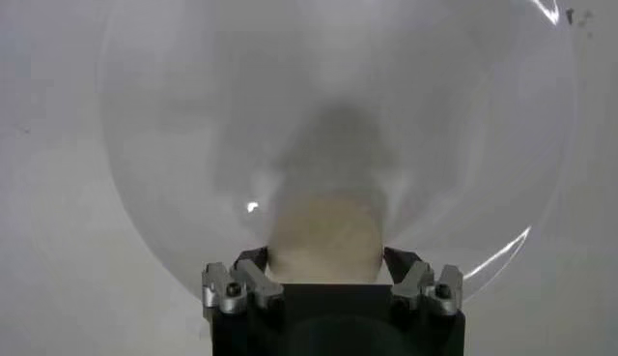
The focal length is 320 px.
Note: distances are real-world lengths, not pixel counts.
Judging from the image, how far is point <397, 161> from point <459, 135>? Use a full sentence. Point <459, 135> lies at a distance from point <397, 161> of about 0.049 m.
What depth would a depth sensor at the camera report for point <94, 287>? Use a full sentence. The range from the camera to point <94, 287> is 0.246 m.
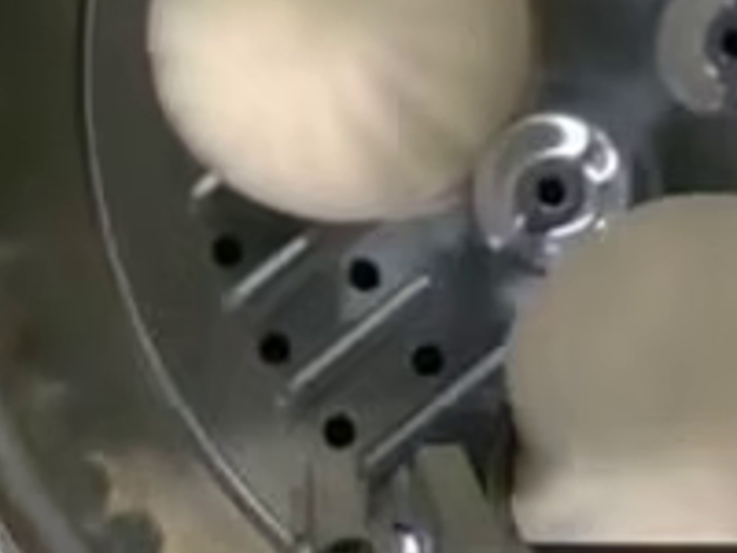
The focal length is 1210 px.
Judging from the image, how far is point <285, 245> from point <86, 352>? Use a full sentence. Point <86, 352> lies at a distance from point <285, 245> of about 0.046 m.
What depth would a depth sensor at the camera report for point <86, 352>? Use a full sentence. The range from the camera to point <86, 352> is 0.261 m.
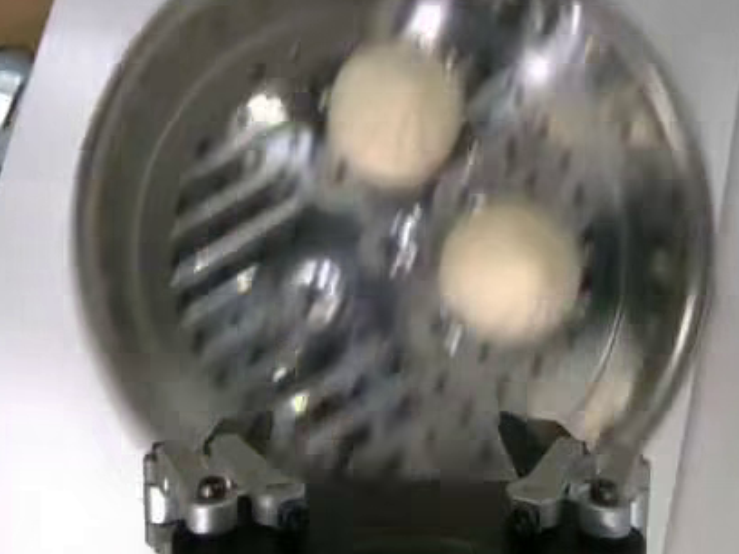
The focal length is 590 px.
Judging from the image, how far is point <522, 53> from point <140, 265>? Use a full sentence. Point <140, 265> lies at a distance from point <522, 53> of about 0.248 m.
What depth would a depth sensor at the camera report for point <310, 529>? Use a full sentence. The range from the camera to point <310, 529> is 0.146 m.
